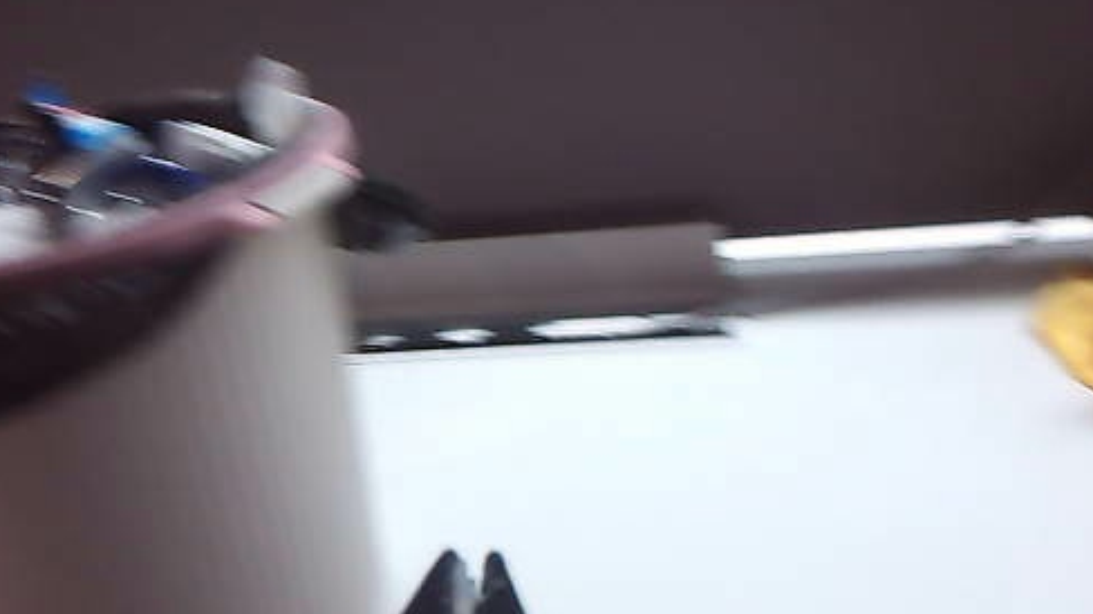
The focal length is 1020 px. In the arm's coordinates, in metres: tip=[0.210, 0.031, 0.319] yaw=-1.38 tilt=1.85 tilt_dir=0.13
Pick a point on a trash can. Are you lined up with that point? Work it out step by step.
Trash can: pixel (151, 521)
Spot straight below the gripper: below the picture
Gap right in the picture ≈ -0.191 m
Gap up in the picture ≈ 0.279 m
Picture right, in the arm's axes = (cos(yaw), sin(yaw)) = (cos(-1.38), sin(-1.38)) = (0.190, -0.982)
Picture up, in the arm's axes = (-sin(yaw), cos(yaw)) = (0.982, 0.190)
Move = gap right × picture right + gap up × picture up = -0.191 × (0.190, -0.982) + 0.279 × (0.982, 0.190) = (0.238, 0.241) m
Goal = tip + move = (0.210, 0.031) + (0.238, 0.241) = (0.448, 0.272) m
Length of the move = √(0.238² + 0.241²) = 0.339 m
Lined up (within 0.02 m)? 0.339 ≥ 0.02, so no
